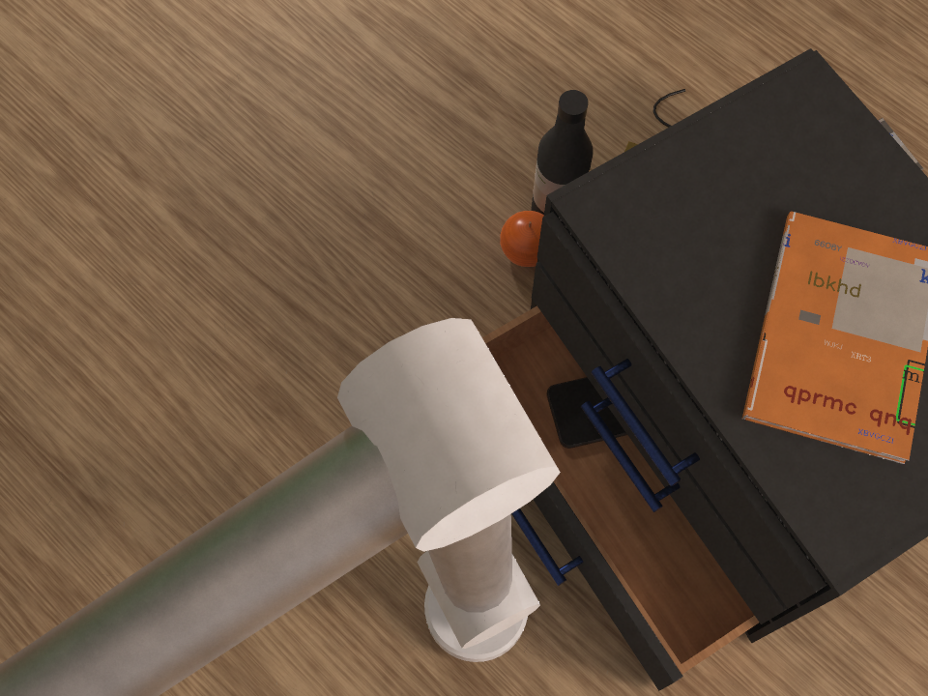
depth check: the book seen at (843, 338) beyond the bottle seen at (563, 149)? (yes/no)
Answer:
No
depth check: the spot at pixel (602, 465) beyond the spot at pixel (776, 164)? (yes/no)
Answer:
Yes
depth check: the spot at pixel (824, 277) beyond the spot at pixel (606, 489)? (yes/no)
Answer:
No
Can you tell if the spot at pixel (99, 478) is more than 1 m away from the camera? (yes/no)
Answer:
Yes
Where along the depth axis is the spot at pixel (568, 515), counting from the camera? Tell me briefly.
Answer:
Maybe 1.15 m.
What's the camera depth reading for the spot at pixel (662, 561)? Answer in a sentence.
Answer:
I'd say 1.22 m.
